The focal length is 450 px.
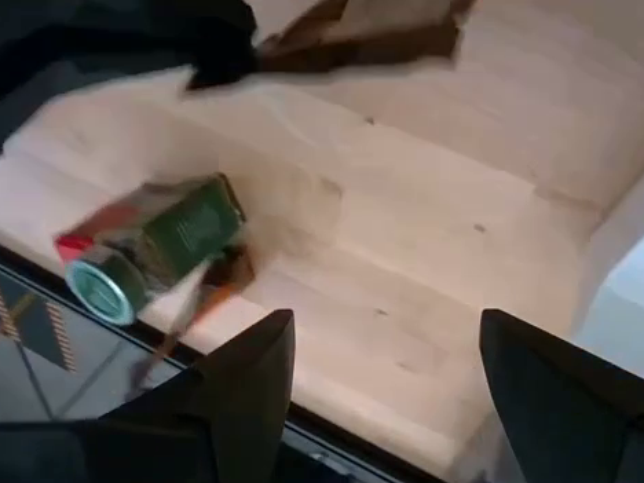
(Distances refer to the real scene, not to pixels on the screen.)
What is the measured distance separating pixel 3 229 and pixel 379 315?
426mm

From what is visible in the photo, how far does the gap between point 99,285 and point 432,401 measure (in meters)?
0.247

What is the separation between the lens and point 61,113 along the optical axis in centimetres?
35.1

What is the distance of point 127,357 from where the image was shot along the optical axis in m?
0.503

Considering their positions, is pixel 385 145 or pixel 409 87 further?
pixel 385 145

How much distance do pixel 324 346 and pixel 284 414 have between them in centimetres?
29.7

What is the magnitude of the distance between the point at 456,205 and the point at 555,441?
185 millimetres

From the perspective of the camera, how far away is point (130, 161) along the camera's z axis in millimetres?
346

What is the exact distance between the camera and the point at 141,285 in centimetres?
24.8

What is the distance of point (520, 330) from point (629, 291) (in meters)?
0.184

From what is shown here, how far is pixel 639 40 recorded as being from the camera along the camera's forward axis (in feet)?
0.546

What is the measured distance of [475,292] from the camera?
10.51 inches

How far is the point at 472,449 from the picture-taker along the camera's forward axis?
351mm

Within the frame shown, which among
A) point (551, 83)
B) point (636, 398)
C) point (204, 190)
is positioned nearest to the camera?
point (636, 398)

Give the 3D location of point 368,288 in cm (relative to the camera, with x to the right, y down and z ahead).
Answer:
(3.2, 3.2, 30.5)

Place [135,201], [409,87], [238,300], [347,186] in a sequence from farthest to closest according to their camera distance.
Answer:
1. [238,300]
2. [135,201]
3. [347,186]
4. [409,87]

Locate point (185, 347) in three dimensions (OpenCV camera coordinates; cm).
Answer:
(-13.7, 10.7, 46.0)

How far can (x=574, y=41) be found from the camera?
0.177m

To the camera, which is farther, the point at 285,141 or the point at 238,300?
the point at 238,300

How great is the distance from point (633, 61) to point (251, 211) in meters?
0.233

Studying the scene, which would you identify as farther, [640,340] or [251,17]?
[640,340]

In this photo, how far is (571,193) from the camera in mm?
209

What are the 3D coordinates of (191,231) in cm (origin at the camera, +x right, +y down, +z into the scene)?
(-7.9, -0.6, 28.0)
